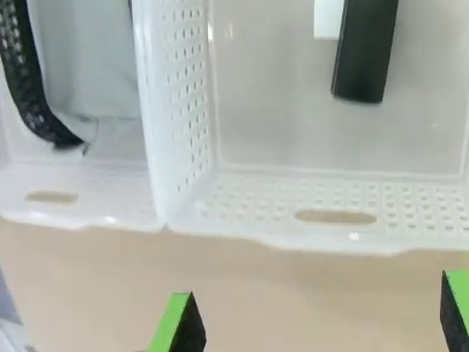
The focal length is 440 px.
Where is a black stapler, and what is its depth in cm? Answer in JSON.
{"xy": [369, 9], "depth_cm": 22.6}
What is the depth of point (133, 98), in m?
0.297
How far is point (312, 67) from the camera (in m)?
0.292
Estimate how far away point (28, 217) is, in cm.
29.1
